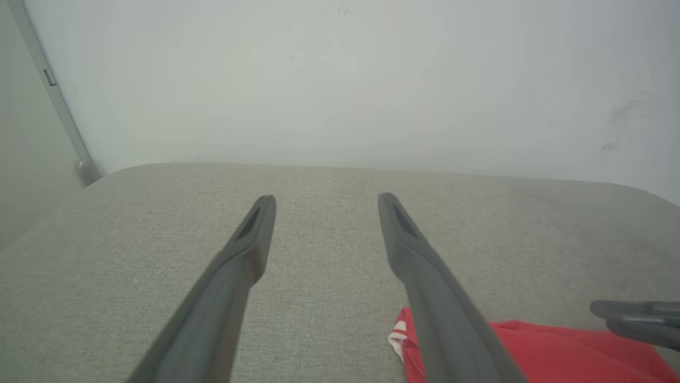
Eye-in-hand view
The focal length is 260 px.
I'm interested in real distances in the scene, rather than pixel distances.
> Give me the direct distance from the point at <384, 348> to the point at <115, 322>. Reply in plain English.
Estimated: 0.230 m.
> Ranking the point at <532, 347> and the point at <604, 211> by distance from the camera, which comes out farther? Reply in plain English.
The more distant is the point at <604, 211>.
> Depth of the point at <73, 150> from the viewer? Reply in plain English.
Somewhere near 0.651 m.
> is the camera less than 0.1 m away from the point at <113, 321>
Reply YES or NO.
NO
> Let me know the depth of the point at <384, 348>. Reply in plain English.
I'd say 0.212 m.
> At what distance from the camera does the point at <115, 322> appear? Reply in plain English.
0.214 m from the camera.
> In this picture, how far from the camera is the point at <382, 157>? Reply in plain English.
0.687 m.
